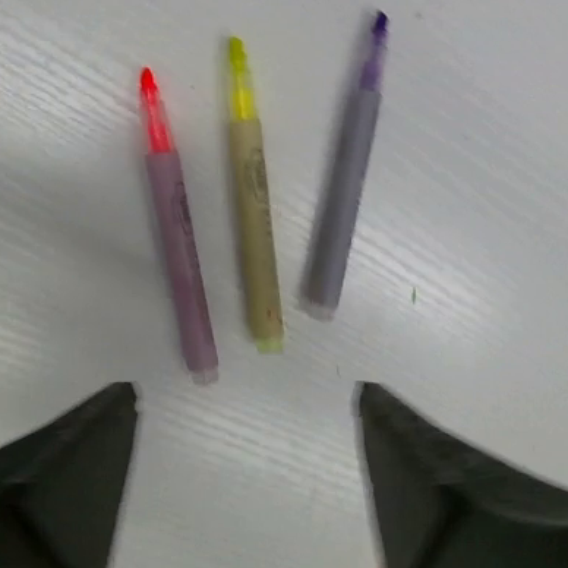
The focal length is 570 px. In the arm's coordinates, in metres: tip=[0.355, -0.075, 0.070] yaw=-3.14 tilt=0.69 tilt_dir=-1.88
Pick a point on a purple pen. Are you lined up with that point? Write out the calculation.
Purple pen: at (163, 160)
Going straight down, the gripper lands at: (212, 339)
Gap right in the image ≈ -0.015 m
Gap up in the image ≈ 0.061 m
Image right, in the arm's axes = (cos(yaw), sin(yaw)) = (cos(-3.14), sin(-3.14)) = (-1.000, -0.002)
Image up, in the arm's axes = (-sin(yaw), cos(yaw)) = (0.002, -1.000)
Move = gap right × image right + gap up × image up = -0.015 × (-1.000, -0.002) + 0.061 × (0.002, -1.000) = (0.015, -0.061) m
New position = tip + move = (0.355, -0.075) + (0.015, -0.061) = (0.370, -0.136) m
Distance to move = √(0.015² + (-0.061)²) = 0.063 m
Lined up (within 0.02 m)? 0.063 ≥ 0.02, so no
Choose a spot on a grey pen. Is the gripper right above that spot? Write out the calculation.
Grey pen: at (344, 191)
Going straight down, the gripper lands at: (212, 339)
Gap right in the image ≈ 0.047 m
Gap up in the image ≈ 0.051 m
Image right, in the arm's axes = (cos(yaw), sin(yaw)) = (cos(-3.14), sin(-3.14)) = (-1.000, -0.002)
Image up, in the arm's axes = (-sin(yaw), cos(yaw)) = (0.002, -1.000)
Move = gap right × image right + gap up × image up = 0.047 × (-1.000, -0.002) + 0.051 × (0.002, -1.000) = (-0.047, -0.051) m
New position = tip + move = (0.355, -0.075) + (-0.047, -0.051) = (0.308, -0.126) m
Distance to move = √((-0.047)² + (-0.051)²) = 0.069 m
Lined up (within 0.02 m)? 0.069 ≥ 0.02, so no
